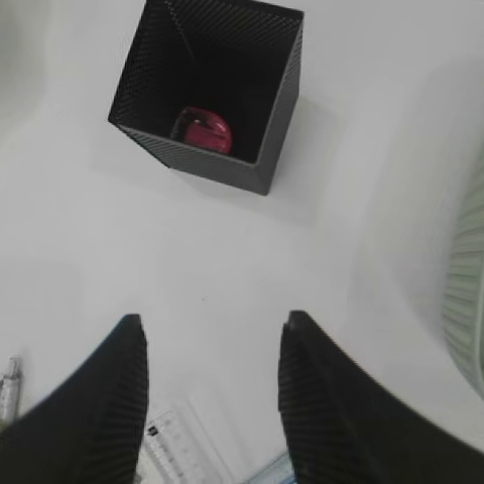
my fingertips and the pen holder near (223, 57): how far apart? Use centimeters. Digits only.
21.1
